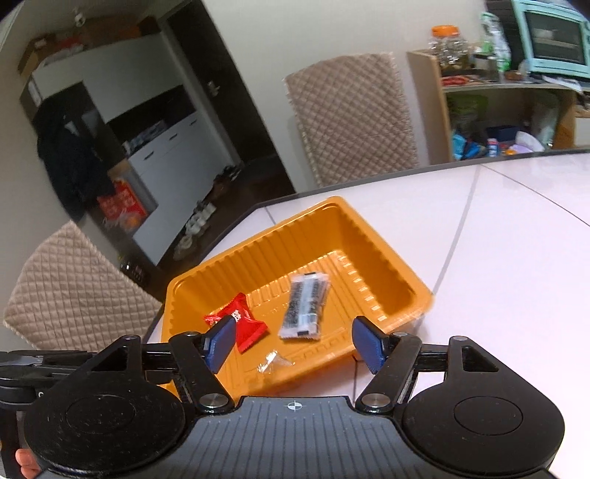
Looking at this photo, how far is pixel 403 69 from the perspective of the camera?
914 mm

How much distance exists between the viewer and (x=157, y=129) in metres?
2.166

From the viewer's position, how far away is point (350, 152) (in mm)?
1015

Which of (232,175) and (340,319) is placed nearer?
(340,319)

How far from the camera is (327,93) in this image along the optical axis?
2.912 feet

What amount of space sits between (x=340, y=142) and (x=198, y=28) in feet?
8.031

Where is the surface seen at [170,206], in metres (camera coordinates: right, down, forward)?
(-1.077, -0.418, 2.209)

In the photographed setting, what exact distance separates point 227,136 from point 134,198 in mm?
1418

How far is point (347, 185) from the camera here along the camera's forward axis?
1.642 ft

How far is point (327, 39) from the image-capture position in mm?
892

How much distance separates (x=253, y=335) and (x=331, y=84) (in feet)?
3.034

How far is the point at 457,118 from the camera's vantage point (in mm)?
944

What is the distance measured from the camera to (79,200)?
1637 millimetres

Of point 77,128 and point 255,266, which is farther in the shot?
point 77,128

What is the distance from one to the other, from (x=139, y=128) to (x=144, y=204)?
28.27 inches

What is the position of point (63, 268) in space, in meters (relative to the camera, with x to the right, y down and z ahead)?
(-0.738, 0.045, 0.649)

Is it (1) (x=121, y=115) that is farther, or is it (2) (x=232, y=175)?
(2) (x=232, y=175)

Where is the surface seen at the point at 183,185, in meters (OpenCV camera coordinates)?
(-1.032, -0.641, 2.362)

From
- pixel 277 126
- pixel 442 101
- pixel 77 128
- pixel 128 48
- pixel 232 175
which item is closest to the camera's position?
pixel 442 101

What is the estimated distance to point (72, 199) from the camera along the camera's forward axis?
157.5 centimetres

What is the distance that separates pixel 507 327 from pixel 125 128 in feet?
8.383

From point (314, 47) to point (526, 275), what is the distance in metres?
1.159

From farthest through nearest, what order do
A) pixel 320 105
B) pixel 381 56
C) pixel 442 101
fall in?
1. pixel 320 105
2. pixel 381 56
3. pixel 442 101
